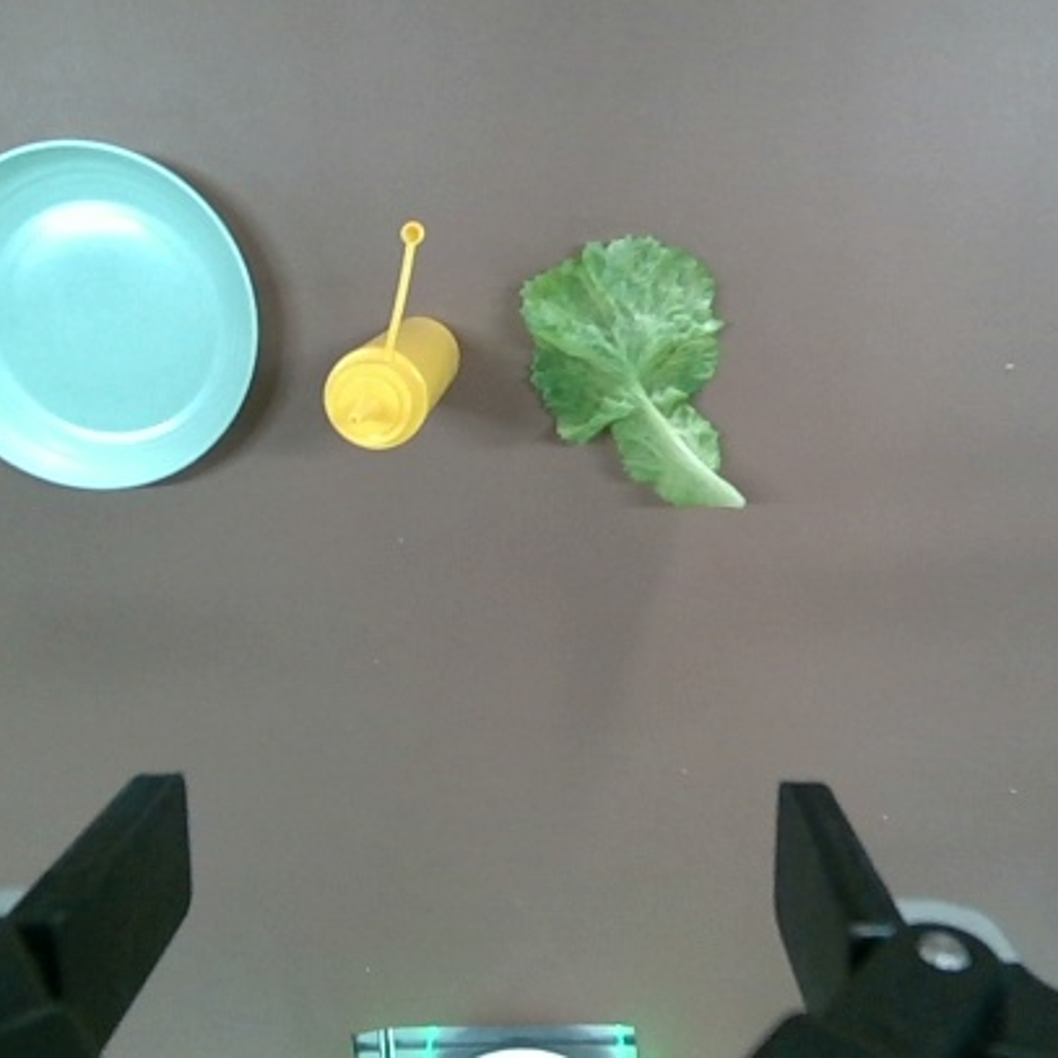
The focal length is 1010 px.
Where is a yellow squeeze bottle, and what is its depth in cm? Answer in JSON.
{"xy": [391, 386], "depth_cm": 45.2}
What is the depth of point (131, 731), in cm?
65.6
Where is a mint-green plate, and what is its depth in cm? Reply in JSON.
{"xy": [84, 315], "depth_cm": 59.2}
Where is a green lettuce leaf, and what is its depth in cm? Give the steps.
Position in the image: (619, 347)
Opposite edges: (613, 241), (642, 483)
Apparent size = sqrt((642 - 613)^2 + (483 - 241)^2) = 244 px
True size: about 14.2 cm
Distance = focal length * true size / apparent size = 1010 * 14.2 / 244 = 58.8 cm
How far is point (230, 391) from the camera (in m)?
0.585
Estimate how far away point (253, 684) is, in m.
0.647
